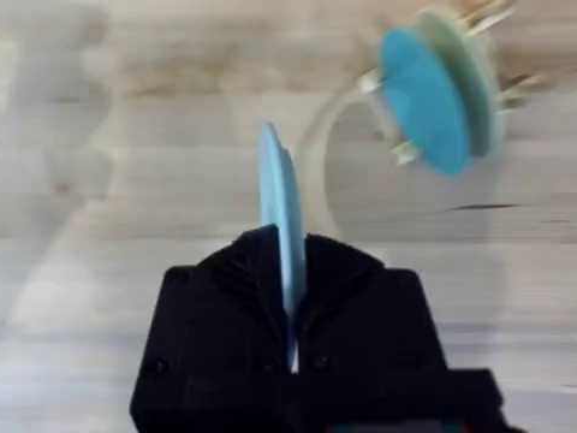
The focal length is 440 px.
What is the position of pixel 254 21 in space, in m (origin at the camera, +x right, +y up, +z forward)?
(-0.030, 0.171, 0.382)

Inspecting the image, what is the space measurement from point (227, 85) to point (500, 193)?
261 mm

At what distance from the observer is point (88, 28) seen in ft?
1.320

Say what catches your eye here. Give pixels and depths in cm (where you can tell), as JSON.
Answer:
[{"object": "light blue plate", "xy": [281, 205]}, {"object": "darker teal plate", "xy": [424, 89], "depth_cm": 30.0}, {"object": "pale cream plate", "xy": [473, 70], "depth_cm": 26.6}, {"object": "dish rack", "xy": [479, 28], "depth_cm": 34.5}, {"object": "table", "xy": [78, 314], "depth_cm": 46.2}]

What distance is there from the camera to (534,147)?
37.6 centimetres

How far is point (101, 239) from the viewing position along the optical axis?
44.2 centimetres

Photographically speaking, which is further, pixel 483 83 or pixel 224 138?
pixel 224 138

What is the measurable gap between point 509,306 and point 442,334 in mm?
65

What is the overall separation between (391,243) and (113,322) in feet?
0.967

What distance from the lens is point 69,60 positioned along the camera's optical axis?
1.348 feet

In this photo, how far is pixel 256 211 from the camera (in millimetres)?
416

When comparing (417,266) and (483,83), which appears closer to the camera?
(483,83)

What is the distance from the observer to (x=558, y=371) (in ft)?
1.360

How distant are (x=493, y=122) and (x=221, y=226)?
0.830 feet

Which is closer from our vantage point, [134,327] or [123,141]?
[123,141]

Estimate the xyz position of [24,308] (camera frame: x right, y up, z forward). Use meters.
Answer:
(-0.281, -0.098, 0.468)

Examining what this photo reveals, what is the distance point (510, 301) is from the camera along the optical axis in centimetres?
40.6

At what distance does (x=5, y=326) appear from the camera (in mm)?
475
